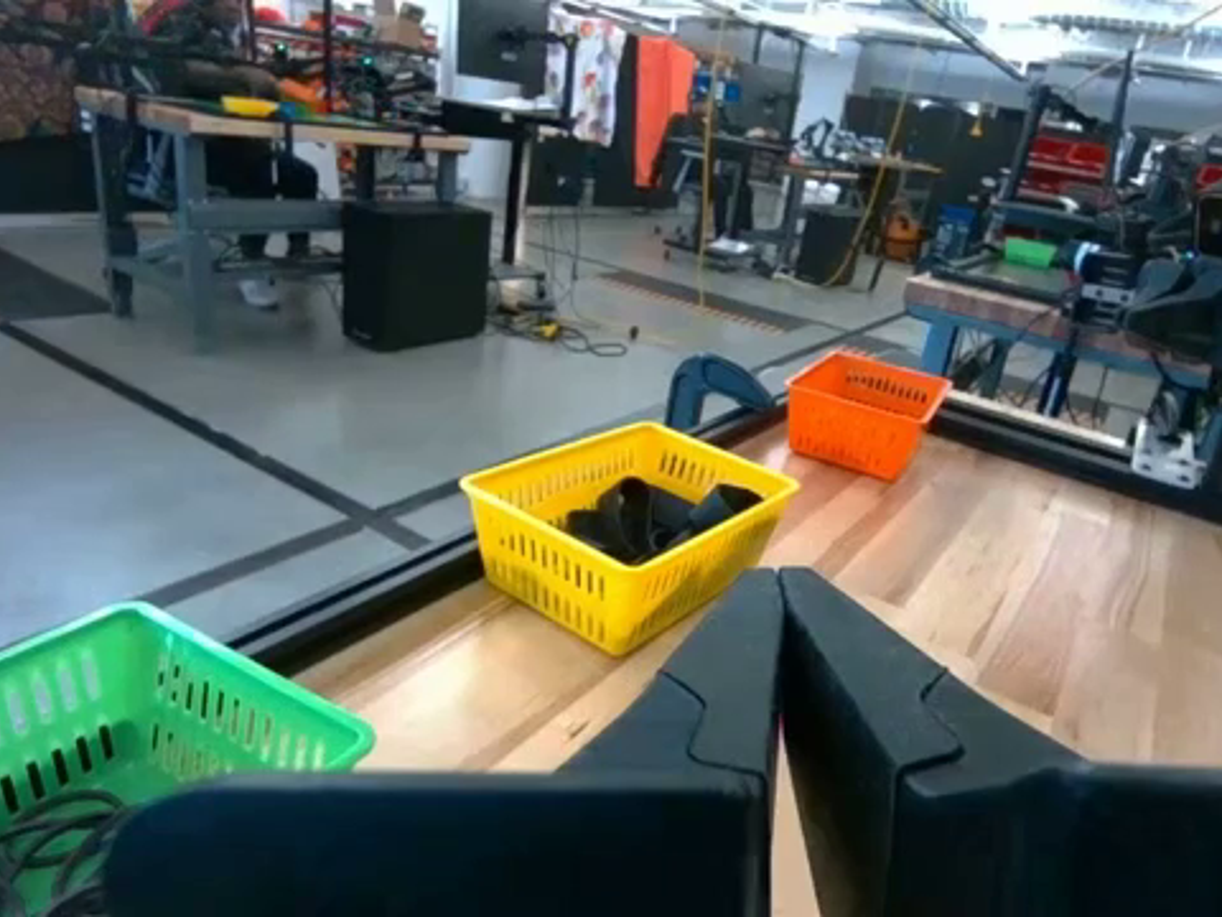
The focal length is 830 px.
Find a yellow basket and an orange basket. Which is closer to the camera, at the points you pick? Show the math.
Yellow basket: at (609, 599), depth ≈ 36.2 cm
Orange basket: at (846, 408), depth ≈ 62.7 cm
Compare the depths: 36.2 < 62.7
Answer: yellow basket
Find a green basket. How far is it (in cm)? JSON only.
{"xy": [123, 709], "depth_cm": 27.5}
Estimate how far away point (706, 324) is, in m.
4.592
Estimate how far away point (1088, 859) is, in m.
0.037
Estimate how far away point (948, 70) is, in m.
4.960
